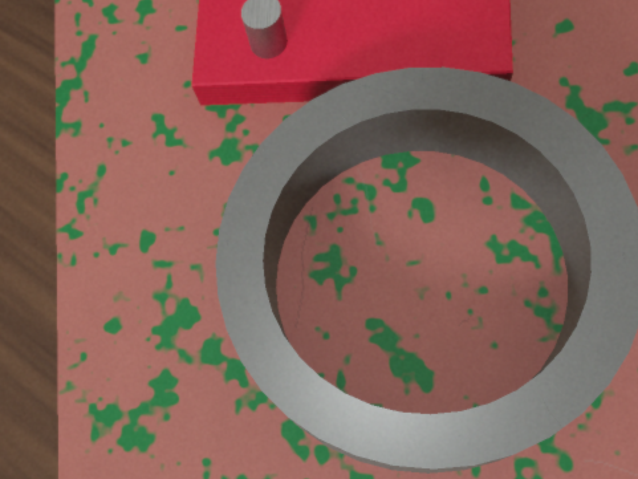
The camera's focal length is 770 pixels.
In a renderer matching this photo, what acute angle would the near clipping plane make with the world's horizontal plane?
20 degrees

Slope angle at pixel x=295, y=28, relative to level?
0 degrees

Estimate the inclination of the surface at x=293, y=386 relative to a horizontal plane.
0 degrees

